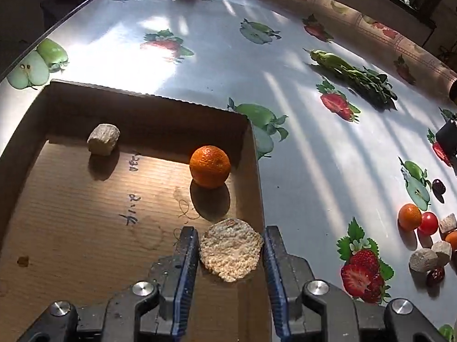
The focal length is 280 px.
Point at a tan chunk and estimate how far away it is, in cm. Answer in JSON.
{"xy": [230, 255], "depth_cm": 11.3}
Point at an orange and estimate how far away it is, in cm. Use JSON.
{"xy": [210, 166], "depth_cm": 22.7}
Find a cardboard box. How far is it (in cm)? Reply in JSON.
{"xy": [3, 173], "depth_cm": 16.8}
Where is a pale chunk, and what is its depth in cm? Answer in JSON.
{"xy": [104, 139], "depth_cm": 21.7}
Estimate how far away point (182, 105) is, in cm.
25.1
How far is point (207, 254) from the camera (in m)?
0.112
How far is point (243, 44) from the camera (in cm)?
42.3
